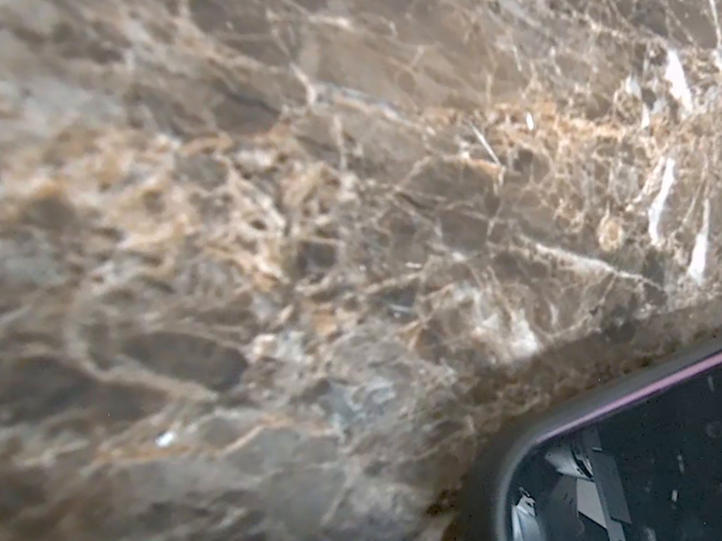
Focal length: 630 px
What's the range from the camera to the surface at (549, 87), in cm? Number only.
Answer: 12.9
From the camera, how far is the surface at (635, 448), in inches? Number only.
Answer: 3.9
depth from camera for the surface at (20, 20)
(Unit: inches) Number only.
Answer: 3.6
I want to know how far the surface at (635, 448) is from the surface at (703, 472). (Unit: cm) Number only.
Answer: 2.0
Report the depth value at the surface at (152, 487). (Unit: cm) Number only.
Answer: 8.4
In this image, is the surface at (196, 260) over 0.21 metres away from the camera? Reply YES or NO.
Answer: NO
